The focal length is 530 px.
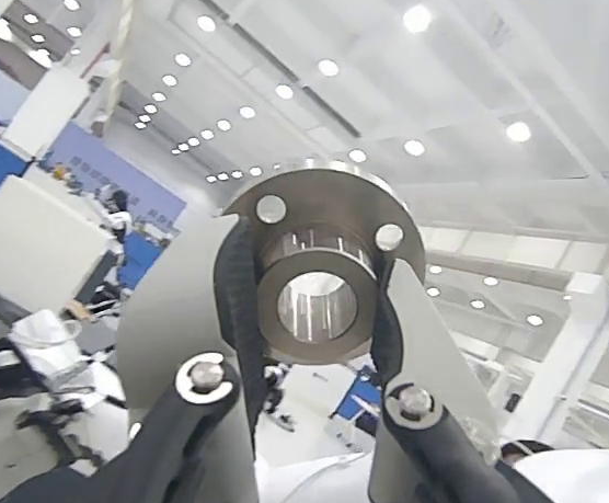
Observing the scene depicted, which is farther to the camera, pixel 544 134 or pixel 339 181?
pixel 544 134

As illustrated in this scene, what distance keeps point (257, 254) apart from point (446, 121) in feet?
24.553

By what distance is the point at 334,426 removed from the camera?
6.915m

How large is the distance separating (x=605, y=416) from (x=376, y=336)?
7.666m

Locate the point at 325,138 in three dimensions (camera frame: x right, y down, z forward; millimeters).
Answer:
(359, -1868, 8795)

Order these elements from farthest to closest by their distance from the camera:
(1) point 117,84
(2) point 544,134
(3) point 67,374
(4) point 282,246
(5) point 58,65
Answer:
(1) point 117,84 → (5) point 58,65 → (2) point 544,134 → (3) point 67,374 → (4) point 282,246

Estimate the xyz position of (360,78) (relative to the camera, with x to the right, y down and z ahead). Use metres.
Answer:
(0.790, -2.412, 7.391)

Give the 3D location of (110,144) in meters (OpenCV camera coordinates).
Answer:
(-2.919, -1.610, 7.917)

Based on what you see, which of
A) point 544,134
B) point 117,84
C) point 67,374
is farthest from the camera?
point 117,84

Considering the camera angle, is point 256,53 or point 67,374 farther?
point 256,53

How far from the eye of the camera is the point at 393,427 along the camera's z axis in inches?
3.38

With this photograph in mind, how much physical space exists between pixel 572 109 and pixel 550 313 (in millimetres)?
3292

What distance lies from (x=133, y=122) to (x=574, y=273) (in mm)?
6854

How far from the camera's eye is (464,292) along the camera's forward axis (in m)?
8.686

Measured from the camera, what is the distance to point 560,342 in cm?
690.7

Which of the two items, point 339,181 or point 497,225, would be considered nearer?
point 339,181

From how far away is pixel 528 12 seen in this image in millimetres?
5072

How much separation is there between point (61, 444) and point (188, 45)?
8.561 metres

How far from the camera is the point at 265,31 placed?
24.683 ft

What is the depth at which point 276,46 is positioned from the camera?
7657mm

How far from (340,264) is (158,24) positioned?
349.62 inches

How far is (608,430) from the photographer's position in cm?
649.1

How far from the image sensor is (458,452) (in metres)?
0.079
